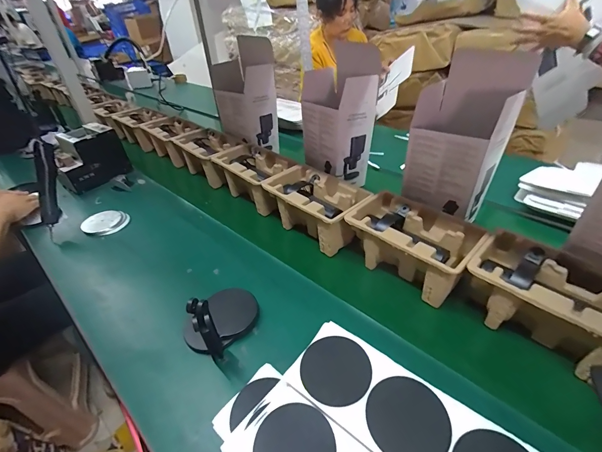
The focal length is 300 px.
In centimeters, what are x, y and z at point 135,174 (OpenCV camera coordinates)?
(-56.5, -17.5, 102.5)

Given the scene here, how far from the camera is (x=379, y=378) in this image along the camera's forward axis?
39.4cm

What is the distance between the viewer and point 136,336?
1.778 feet

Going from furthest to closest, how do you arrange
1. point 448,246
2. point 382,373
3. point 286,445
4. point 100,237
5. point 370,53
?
point 370,53 → point 100,237 → point 448,246 → point 382,373 → point 286,445

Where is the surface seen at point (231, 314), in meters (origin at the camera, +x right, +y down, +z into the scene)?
(-0.122, 0.154, 0.522)

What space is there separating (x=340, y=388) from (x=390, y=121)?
5.660 feet

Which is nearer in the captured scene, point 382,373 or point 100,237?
point 382,373

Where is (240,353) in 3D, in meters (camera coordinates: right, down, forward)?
(-0.098, 0.206, 0.486)

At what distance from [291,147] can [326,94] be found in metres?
0.461

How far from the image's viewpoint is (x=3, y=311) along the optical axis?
0.876m

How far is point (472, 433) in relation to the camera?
13.42 inches

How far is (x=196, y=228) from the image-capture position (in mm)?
760

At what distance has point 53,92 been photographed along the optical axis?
1.781 metres

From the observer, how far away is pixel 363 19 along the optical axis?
86.37 inches

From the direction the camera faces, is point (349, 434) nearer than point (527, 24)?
Yes

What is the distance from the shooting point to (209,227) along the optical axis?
75.4 centimetres

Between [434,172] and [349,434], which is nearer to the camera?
[349,434]

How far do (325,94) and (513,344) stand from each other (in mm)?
731

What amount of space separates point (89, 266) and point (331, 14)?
4.683 feet

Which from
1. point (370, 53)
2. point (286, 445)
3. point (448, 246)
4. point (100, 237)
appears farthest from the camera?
point (370, 53)

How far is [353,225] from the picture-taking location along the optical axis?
0.582 metres

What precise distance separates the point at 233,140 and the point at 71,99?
4.854 feet

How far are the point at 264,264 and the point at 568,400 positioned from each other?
52.8 centimetres
